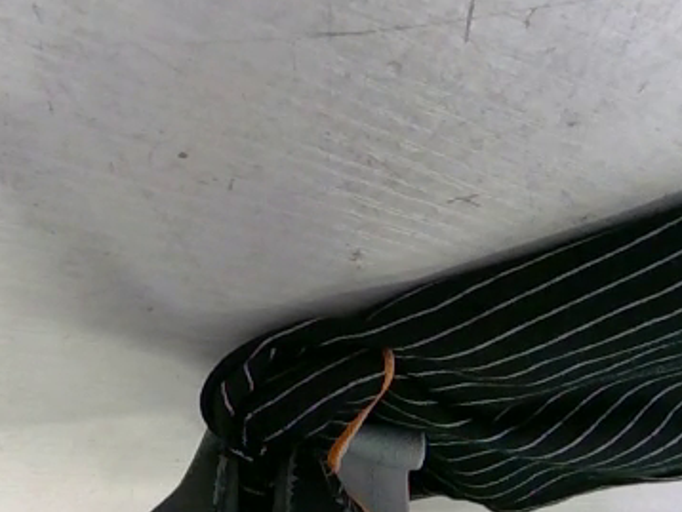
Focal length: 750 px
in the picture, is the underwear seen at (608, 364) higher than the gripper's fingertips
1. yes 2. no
1
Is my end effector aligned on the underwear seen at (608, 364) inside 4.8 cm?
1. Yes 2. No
2
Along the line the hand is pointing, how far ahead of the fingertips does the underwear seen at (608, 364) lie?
1.2 cm
